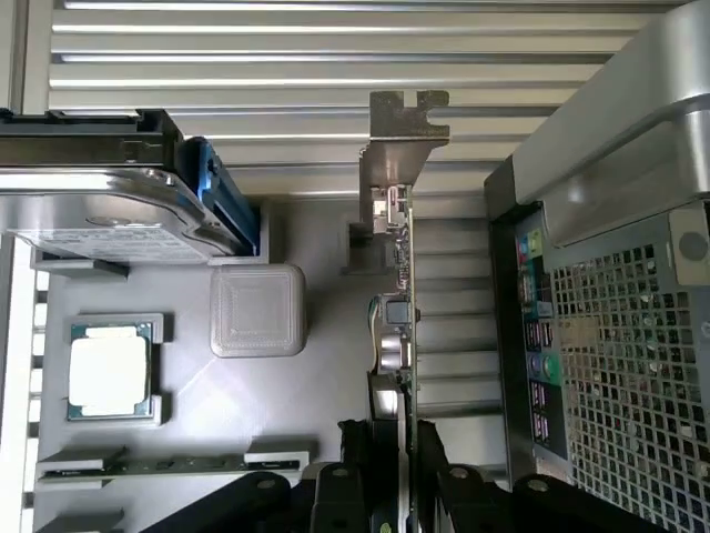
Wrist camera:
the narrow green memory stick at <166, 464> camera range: 25 centimetres.
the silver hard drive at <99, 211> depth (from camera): 15 centimetres.
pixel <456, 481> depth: 10 centimetres.
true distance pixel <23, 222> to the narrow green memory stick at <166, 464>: 15 centimetres.
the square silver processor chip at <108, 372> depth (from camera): 25 centimetres.
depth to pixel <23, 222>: 17 centimetres.
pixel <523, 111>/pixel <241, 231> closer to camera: Pixel <241, 231>.
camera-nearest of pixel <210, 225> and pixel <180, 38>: Pixel <210, 225>.
